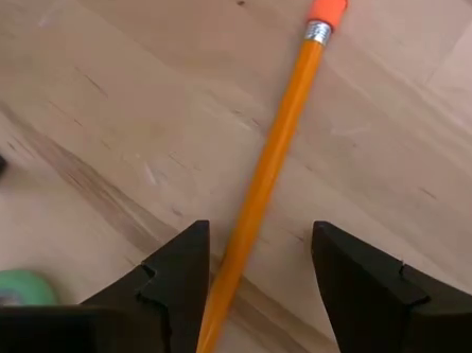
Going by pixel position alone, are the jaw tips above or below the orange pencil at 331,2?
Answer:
below
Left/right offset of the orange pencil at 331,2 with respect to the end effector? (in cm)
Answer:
2.4 to the right
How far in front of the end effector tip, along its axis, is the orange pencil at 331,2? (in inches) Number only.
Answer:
1.5
